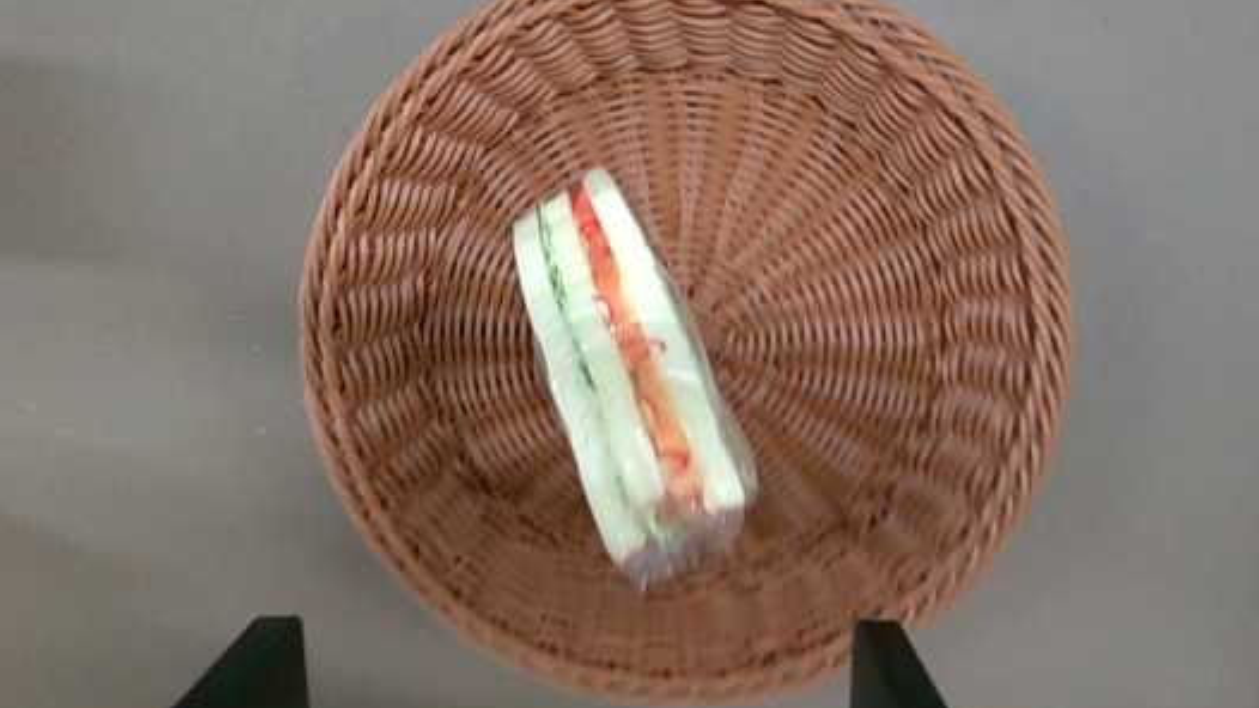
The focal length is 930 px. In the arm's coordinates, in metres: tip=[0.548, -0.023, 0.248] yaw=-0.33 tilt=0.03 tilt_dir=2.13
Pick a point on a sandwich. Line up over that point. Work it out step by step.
Sandwich: at (628, 381)
Going straight down, the gripper lands at: (622, 436)
Gap right in the image: about 0.001 m
Gap up in the image: about 0.015 m
Image right, in the arm's axes = (cos(yaw), sin(yaw)) = (cos(-0.33), sin(-0.33)) = (0.946, -0.324)
Image up, in the arm's axes = (-sin(yaw), cos(yaw)) = (0.324, 0.946)
Move = gap right * image right + gap up * image up = 0.001 * (0.946, -0.324) + 0.015 * (0.324, 0.946) = (0.006, 0.014) m
Goal = tip + move = (0.548, -0.023) + (0.006, 0.014) = (0.554, -0.009) m
Distance to move = sqrt(0.006^2 + 0.014^2) = 0.015 m
Lined up to begin with (within 0.02 m)? 0.015 < 0.02, so yes
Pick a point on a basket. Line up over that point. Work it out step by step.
Basket: at (889, 228)
Going straight down, the gripper lands at: (622, 436)
Gap right in the image: about 0.107 m
Gap up in the image: about 0.062 m
Image right, in the arm's axes = (cos(yaw), sin(yaw)) = (cos(-0.33), sin(-0.33)) = (0.946, -0.324)
Image up, in the arm's axes = (-sin(yaw), cos(yaw)) = (0.324, 0.946)
Move = gap right * image right + gap up * image up = 0.107 * (0.946, -0.324) + 0.062 * (0.324, 0.946) = (0.121, 0.024) m
Goal = tip + move = (0.548, -0.023) + (0.121, 0.024) = (0.669, 0.001) m
Distance to move = sqrt(0.121^2 + 0.024^2) = 0.123 m
Lined up to begin with (within 0.02 m)? 0.123 >= 0.02, so no
